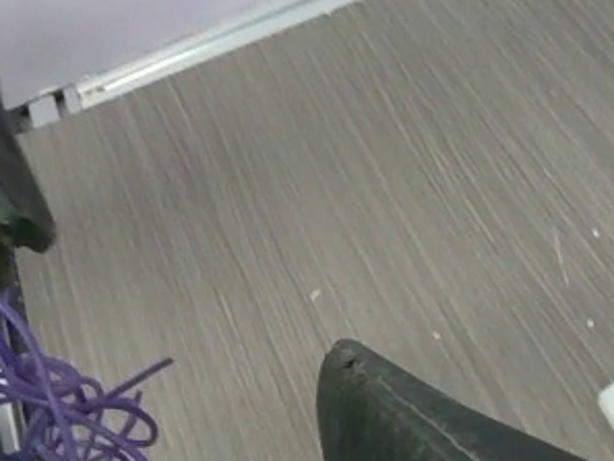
**Question:** what is distance between the surface at (x=573, y=32) and the surface at (x=468, y=292)
I need it in centimeters. Answer in JSON.
**Answer:** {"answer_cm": 20}

**Question:** what is distance between the surface at (x=226, y=46) and the surface at (x=536, y=418)
I need it in centimeters. Answer in JSON.
**Answer:** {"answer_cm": 34}

**Question:** what is distance between the surface at (x=199, y=437) and the surface at (x=127, y=160)
I need it in centimeters. Answer in JSON.
**Answer:** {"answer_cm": 21}

**Question:** Distance of the surface at (x=468, y=292) from the lens? I need it in centimeters. Answer in JSON.
**Answer:** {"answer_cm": 51}

**Question:** Is the surface at (x=573, y=32) less than 30 cm out from the lens? Answer in JSON.
**Answer:** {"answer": false}

**Question:** Which object lies further away from the lens, the surface at (x=127, y=160) or the surface at (x=536, y=418)? Answer in JSON.
**Answer:** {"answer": "surface at (x=127, y=160)"}

